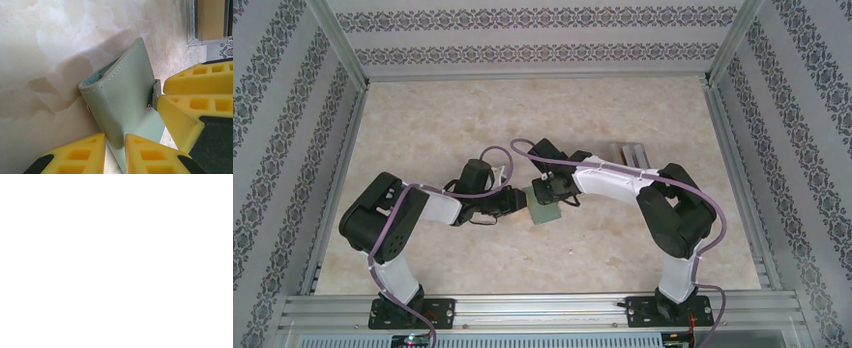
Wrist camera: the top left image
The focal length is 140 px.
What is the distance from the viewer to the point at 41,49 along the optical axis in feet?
0.22

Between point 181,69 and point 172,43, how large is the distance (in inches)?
2.66

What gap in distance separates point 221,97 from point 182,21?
22.3 cm

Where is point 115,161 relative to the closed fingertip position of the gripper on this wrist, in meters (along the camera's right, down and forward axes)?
(0.000, 0.027, 0.024)

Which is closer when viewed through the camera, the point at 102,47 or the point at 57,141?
the point at 57,141

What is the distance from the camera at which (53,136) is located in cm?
7.5

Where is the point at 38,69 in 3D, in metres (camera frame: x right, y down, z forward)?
(-0.036, -0.009, 0.067)

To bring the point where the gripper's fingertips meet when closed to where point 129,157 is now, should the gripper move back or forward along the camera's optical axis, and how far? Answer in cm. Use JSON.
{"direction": "back", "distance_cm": 2.1}

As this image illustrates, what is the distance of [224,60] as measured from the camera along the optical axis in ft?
0.38

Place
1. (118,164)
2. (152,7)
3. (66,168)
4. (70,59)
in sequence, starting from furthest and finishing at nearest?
(152,7) > (118,164) > (70,59) > (66,168)

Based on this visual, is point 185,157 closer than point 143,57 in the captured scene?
Yes

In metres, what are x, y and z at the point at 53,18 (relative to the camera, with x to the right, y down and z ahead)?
(-0.031, -0.036, 0.072)

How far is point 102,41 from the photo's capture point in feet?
0.33

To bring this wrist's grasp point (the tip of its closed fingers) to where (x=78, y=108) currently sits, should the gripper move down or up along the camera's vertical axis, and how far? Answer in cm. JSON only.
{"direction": "up", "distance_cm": 2.2}

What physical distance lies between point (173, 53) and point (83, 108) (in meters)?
0.19

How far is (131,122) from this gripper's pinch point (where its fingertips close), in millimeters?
16

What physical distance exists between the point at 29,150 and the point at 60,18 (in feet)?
0.22

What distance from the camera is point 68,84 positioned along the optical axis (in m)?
0.08

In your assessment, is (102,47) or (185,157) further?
(102,47)

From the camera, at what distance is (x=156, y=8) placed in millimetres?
168

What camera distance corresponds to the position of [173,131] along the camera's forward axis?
3.84 inches

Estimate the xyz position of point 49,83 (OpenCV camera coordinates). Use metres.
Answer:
(-0.032, -0.002, 0.072)

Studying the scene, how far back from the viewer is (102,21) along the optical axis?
9.9 cm

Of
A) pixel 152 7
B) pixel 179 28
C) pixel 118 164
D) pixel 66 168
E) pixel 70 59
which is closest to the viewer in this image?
pixel 66 168

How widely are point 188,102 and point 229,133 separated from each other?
26 mm

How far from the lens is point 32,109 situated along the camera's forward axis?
6.6 cm

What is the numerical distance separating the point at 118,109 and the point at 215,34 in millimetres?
262
